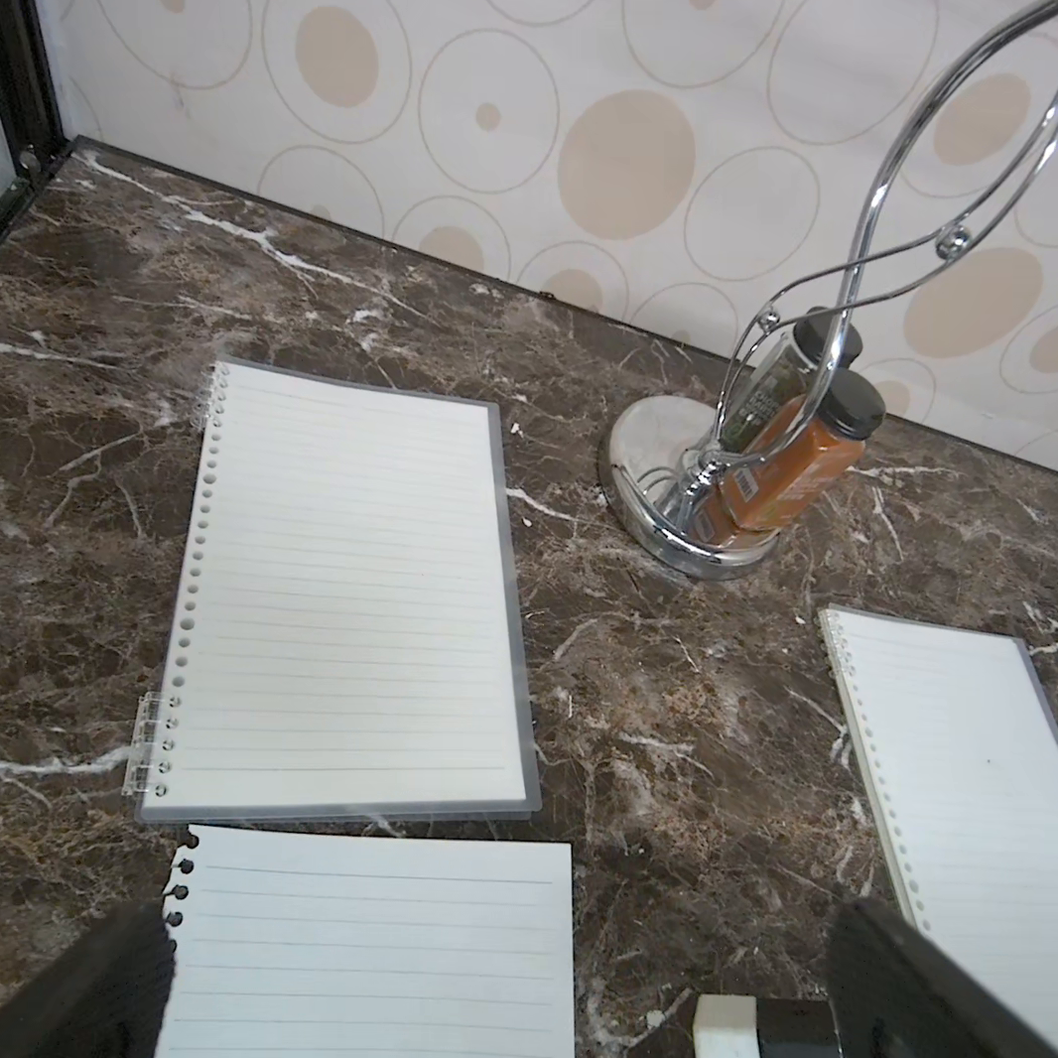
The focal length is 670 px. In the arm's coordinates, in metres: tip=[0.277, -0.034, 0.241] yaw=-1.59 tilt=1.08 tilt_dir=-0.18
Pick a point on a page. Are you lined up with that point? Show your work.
Page: pixel (368, 1009)
Spot straight below the gripper: (335, 1004)
Error right in the picture ≈ 0.014 m
Error up in the picture ≈ -0.002 m
Picture right, in the arm's axes = (cos(yaw), sin(yaw)) = (cos(-1.59), sin(-1.59)) = (-0.019, -1.000)
Picture up, in the arm's axes = (-sin(yaw), cos(yaw)) = (1.000, -0.019)
Move = error right * picture right + error up * picture up = 0.014 * (-0.019, -1.000) + (-0.002) * (1.000, -0.019) = (-0.002, -0.014) m
Goal = tip + move = (0.277, -0.034) + (-0.002, -0.014) = (0.275, -0.048) m
Length of the move = sqrt((-0.002)^2 + (-0.014)^2) = 0.014 m
Lined up (within 0.02 m)? 0.014 < 0.02, so yes
